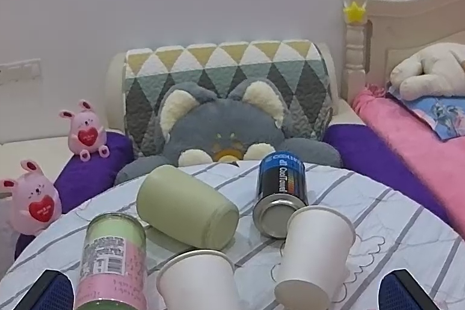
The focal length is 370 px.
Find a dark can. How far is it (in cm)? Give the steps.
Location: (283, 192)
Opposite edges: (257, 192), (307, 198)
Apparent span = sqrt((307 - 257)**2 + (198 - 192)**2) = 50 px
True span ~ 5.8 cm
Distance = focal length * true span / apparent span = 370 * 5.8 / 50 = 42.9 cm
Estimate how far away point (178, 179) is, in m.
0.426
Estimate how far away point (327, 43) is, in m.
1.257
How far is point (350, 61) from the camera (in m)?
1.259
